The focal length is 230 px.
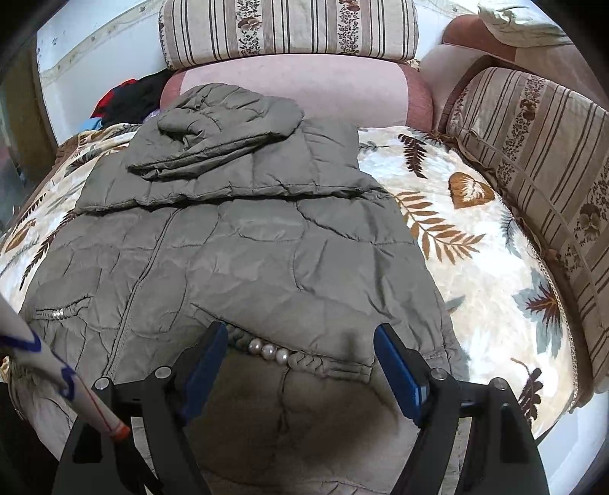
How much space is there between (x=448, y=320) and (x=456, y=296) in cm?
7.2

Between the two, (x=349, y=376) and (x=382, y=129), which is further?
(x=382, y=129)

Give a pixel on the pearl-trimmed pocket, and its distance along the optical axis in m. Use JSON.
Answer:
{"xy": [268, 351], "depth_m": 0.145}

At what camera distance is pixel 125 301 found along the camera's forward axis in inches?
6.66

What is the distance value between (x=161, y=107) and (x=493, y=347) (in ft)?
2.962

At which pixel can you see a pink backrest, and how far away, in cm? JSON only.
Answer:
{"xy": [304, 83], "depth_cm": 47.3}

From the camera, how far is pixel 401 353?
0.275 ft

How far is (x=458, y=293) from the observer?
209 mm

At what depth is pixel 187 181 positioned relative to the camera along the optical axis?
0.253 metres

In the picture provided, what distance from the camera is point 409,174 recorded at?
36.5 centimetres

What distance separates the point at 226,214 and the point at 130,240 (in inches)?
4.89

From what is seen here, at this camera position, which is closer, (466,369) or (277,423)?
(277,423)

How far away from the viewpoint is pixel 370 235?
216 mm

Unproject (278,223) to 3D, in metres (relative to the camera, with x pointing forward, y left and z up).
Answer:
(0.233, 0.022, 0.040)

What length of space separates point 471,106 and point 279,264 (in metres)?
0.664

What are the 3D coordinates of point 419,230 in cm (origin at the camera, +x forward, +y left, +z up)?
(28.1, -15.8, 4.3)

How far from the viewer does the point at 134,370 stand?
0.414ft

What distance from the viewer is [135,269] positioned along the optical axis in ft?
0.645

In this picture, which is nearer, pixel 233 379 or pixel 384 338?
pixel 384 338
